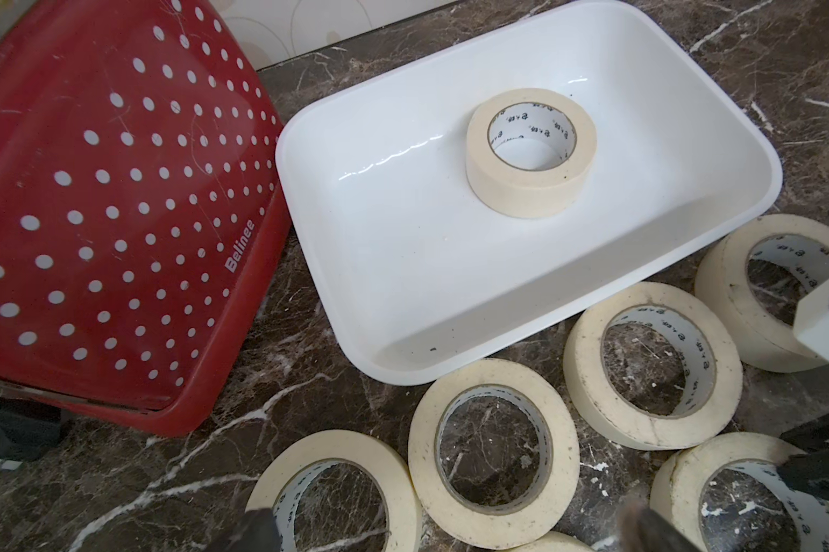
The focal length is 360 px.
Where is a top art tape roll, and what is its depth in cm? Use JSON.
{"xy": [530, 128], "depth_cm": 36.4}
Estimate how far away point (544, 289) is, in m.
0.32
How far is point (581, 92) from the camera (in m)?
0.39
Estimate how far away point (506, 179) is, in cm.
30.5
